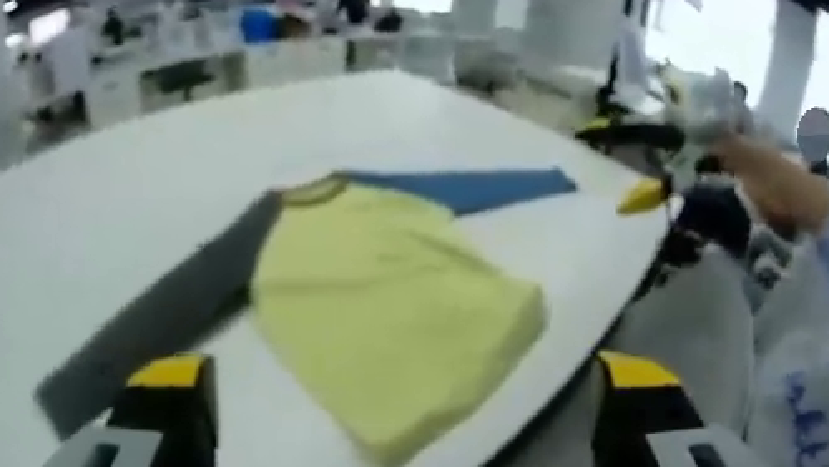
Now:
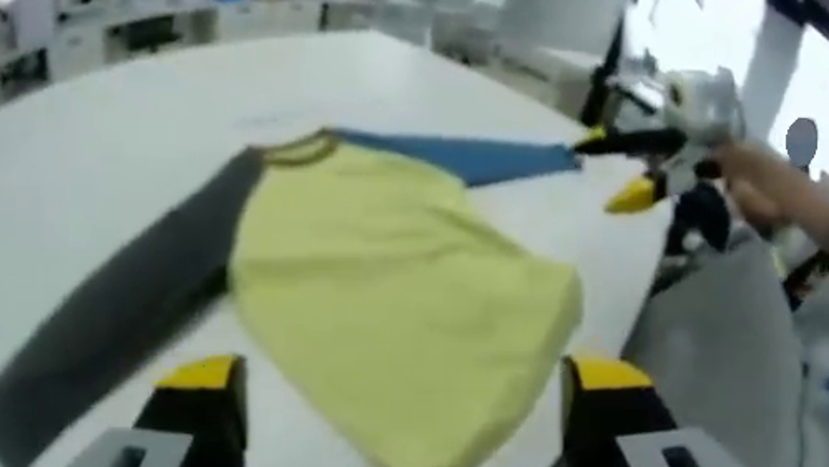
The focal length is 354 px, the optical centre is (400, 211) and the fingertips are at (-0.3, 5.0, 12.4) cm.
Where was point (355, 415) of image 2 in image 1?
[339, 398]
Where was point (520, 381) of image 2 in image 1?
[475, 376]
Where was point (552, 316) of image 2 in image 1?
[510, 324]
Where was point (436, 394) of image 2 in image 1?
[403, 383]
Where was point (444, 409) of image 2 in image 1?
[408, 395]
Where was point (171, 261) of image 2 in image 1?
[205, 283]
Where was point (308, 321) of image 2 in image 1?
[308, 327]
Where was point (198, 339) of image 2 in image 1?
[219, 342]
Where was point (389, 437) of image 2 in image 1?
[364, 416]
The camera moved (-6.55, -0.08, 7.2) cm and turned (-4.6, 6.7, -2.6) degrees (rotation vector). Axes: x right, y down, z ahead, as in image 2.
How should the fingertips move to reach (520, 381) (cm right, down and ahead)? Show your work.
Same point in image 1: (475, 376)
Lens distortion: too large to triangulate
Estimated depth ≈ 24.4 cm
Right of the camera ≈ 9.4 cm
Down from the camera ≈ 13.3 cm
From the fingertips = (right, down, depth) − fingertips = (9.4, 13.3, 24.4) − (-0.3, 5.0, 12.4) = (9.7, 8.3, 12.0) cm
Between the fingers? no
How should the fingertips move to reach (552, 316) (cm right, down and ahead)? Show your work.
Same point in image 1: (510, 324)
Lens distortion: too large to triangulate
Estimated depth ≈ 28.7 cm
Right of the camera ≈ 13.6 cm
Down from the camera ≈ 9.4 cm
From the fingertips = (right, down, depth) − fingertips = (13.6, 9.4, 28.7) − (-0.3, 5.0, 12.4) = (13.9, 4.4, 16.3) cm
Between the fingers? no
